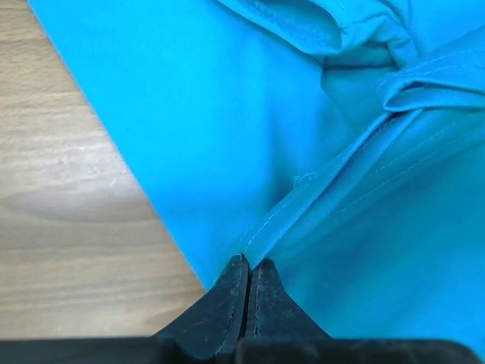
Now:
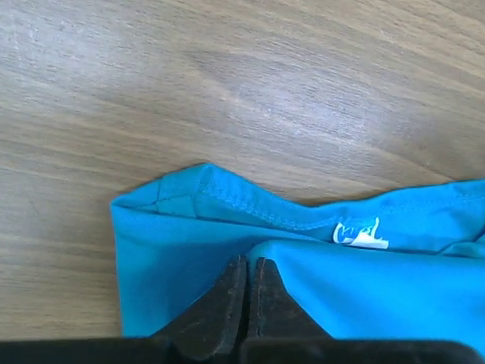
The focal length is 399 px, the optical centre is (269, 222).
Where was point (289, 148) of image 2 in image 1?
[104, 243]
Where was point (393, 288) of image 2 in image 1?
hidden
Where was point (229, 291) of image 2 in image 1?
on the gripper
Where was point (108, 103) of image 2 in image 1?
out of view
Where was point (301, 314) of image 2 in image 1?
on the gripper
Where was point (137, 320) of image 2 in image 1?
out of view
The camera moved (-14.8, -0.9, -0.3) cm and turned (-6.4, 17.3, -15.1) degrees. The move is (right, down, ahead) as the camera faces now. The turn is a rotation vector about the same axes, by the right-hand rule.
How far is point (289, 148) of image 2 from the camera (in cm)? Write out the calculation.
In image 1: (104, 243)
Lens distortion: small
With the camera's turn undone = (104, 243) rotated by (6.4, -17.3, 15.1) degrees = (-57, 127)
Disparity in x = -57 − 289 = -346 px
Pixels from centre = -57 − 269 = -326 px
Depth = (focal length × move right − pixels from centre × move ahead) / disparity = (399 × (-14.8) − (-326) × (-0.3)) / (-346) = (-5905.2 − 97.8) / (-346) = -6003 / (-346) = 17.3 cm
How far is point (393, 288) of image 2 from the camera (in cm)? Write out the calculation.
In image 1: hidden, so can't triangulate
Depth ≈ 17.5 cm
